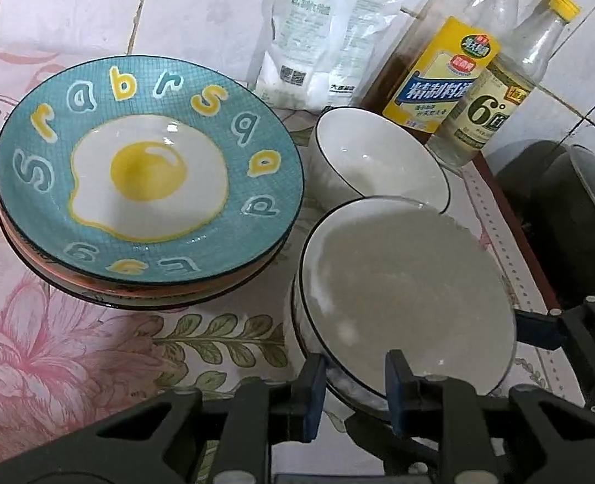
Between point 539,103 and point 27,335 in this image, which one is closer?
point 27,335

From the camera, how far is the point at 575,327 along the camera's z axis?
0.565ft

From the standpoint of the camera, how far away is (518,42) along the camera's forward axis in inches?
14.13

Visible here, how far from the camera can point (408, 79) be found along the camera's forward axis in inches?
14.44

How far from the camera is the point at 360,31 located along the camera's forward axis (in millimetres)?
345

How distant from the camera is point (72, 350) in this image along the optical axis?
191mm

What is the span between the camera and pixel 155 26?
33.4cm

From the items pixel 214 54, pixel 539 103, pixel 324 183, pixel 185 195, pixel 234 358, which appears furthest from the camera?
pixel 539 103

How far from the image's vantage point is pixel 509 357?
0.592 feet

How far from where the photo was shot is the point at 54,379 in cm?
17.8

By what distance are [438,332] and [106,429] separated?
0.170 meters

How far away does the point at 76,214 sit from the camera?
8.45 inches

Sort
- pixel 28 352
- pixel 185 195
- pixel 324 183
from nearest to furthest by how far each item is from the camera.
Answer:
pixel 28 352 < pixel 185 195 < pixel 324 183

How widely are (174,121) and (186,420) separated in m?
0.253

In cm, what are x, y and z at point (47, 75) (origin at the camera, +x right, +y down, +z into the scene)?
(-22.7, -14.9, 29.7)

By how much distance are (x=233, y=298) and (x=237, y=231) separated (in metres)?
0.041

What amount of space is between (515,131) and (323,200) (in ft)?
1.273

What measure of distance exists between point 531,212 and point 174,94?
437 mm

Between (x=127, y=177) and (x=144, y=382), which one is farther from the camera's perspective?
(x=127, y=177)

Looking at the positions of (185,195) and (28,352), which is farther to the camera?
(185,195)

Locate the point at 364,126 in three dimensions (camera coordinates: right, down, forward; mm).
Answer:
(55, -98, 337)

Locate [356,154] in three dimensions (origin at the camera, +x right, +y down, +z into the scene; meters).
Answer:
(0.049, -0.074, 0.345)

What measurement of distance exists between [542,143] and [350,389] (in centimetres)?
56.5
